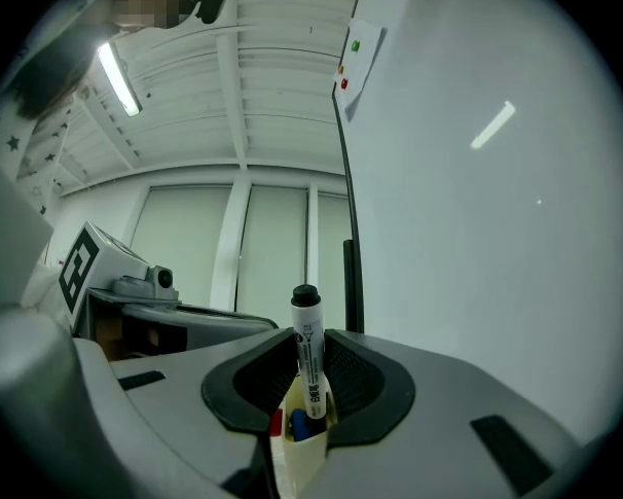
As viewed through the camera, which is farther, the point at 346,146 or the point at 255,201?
the point at 255,201

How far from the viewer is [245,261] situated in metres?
1.720

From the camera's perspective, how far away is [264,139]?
1672 mm

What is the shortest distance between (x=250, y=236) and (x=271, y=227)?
0.934 feet

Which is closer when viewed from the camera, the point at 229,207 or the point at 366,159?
the point at 366,159

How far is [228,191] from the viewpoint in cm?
189.2

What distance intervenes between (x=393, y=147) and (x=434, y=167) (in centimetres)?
7.0

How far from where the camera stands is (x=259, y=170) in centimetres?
190.0

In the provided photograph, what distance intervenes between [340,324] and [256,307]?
1.021 metres

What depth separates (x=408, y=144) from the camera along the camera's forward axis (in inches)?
4.73

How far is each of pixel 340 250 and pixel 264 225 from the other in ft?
3.378

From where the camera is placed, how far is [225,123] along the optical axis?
4.498 feet

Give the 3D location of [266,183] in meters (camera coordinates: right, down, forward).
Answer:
(-0.610, -0.900, 1.984)

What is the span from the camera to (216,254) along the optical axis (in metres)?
1.653

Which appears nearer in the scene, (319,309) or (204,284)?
(319,309)

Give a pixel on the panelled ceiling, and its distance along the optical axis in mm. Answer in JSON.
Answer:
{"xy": [236, 112], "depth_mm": 1174}

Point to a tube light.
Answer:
(117, 79)

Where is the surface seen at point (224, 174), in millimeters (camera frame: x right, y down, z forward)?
(-1158, -1004, 1798)

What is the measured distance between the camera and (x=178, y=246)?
157.3 cm
